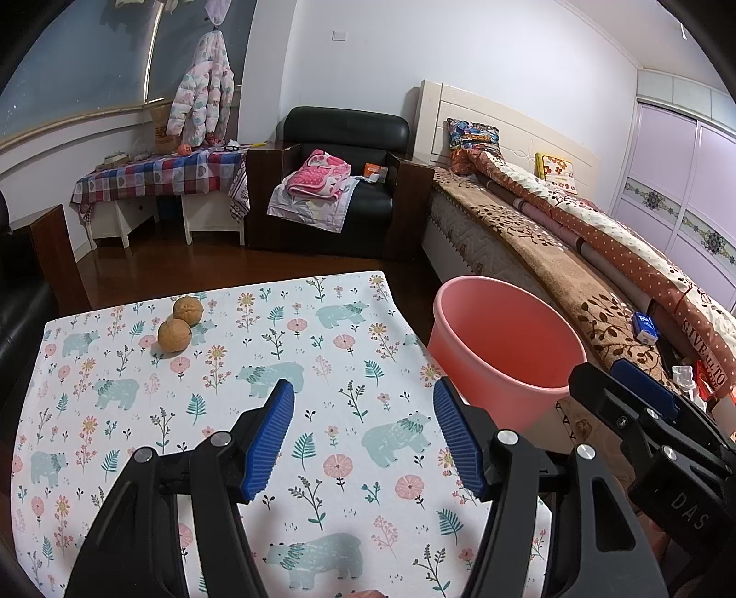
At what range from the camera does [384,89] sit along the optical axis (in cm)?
150.5

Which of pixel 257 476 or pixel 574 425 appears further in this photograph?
pixel 574 425

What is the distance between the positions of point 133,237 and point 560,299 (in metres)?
2.326

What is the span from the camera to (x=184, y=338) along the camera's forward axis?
9.64 inches

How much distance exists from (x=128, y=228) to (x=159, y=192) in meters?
0.475

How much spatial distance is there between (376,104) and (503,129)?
93.1 cm

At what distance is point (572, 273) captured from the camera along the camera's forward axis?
56.3 centimetres

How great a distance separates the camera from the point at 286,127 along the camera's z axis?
149.3 centimetres

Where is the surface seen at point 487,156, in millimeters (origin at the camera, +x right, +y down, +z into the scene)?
(674, -863, 1288)

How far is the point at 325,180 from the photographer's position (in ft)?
3.921

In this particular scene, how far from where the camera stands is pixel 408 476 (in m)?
0.197

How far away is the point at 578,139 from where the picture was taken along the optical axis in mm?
1571

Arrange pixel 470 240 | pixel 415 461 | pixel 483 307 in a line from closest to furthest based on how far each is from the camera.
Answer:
pixel 415 461 → pixel 483 307 → pixel 470 240

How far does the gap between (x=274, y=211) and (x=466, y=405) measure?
53.10 inches

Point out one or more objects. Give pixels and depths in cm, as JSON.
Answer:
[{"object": "bear-print tablecloth", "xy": [322, 350], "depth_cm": 29.6}]

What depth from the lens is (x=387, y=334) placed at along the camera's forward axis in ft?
1.070

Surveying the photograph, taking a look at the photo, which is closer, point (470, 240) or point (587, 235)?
point (587, 235)

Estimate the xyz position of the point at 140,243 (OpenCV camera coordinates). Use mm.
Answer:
(-1495, -460, 1399)
